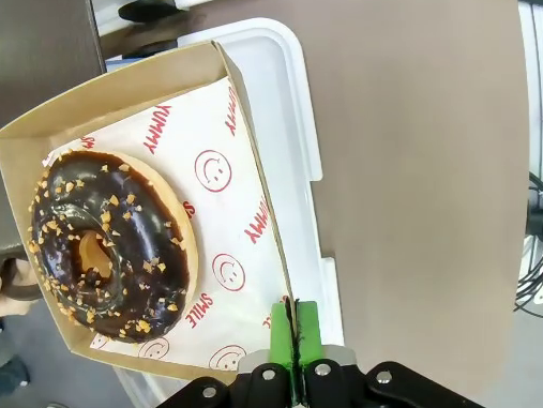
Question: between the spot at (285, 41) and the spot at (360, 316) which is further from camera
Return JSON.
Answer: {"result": "spot at (360, 316)"}

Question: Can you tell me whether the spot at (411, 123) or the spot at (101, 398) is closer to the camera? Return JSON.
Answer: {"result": "spot at (411, 123)"}

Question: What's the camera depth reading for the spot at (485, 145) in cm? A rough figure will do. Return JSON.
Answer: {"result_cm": 41}

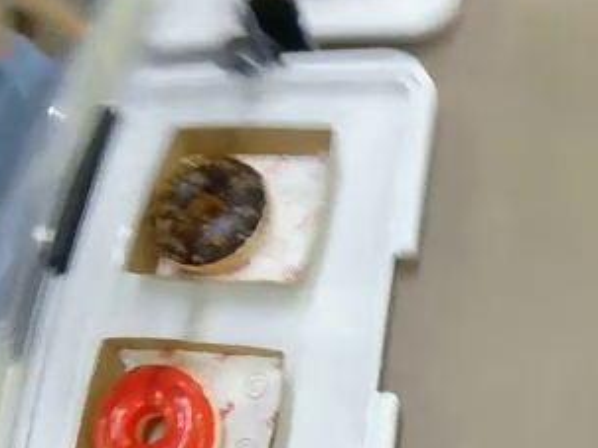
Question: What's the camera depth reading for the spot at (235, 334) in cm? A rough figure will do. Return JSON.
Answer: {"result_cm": 49}

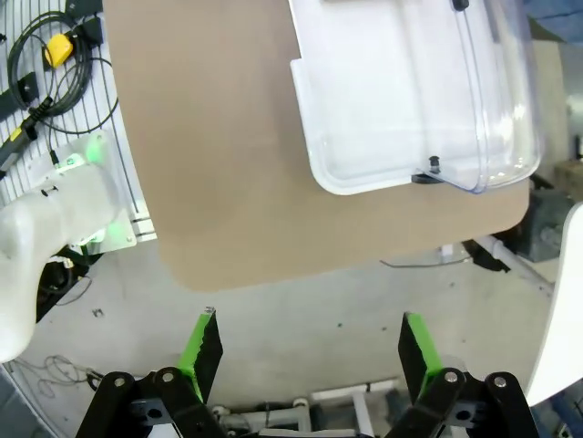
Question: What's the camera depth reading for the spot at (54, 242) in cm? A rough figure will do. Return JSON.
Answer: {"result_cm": 41}

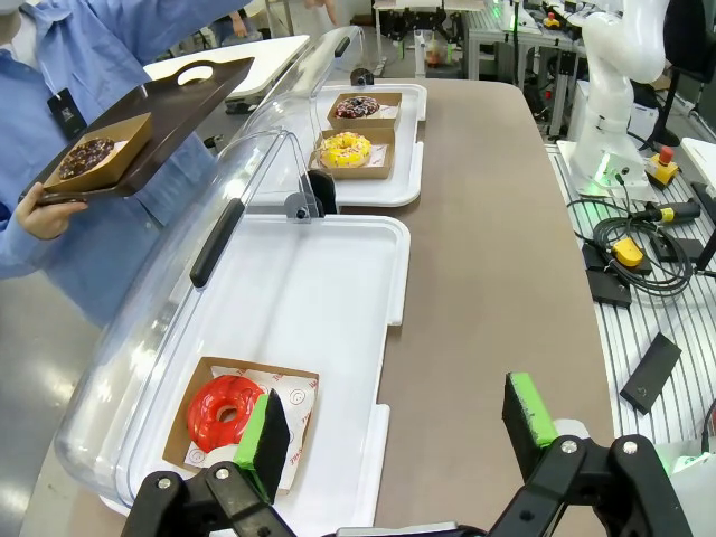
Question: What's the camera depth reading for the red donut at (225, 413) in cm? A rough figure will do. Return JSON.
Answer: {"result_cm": 39}

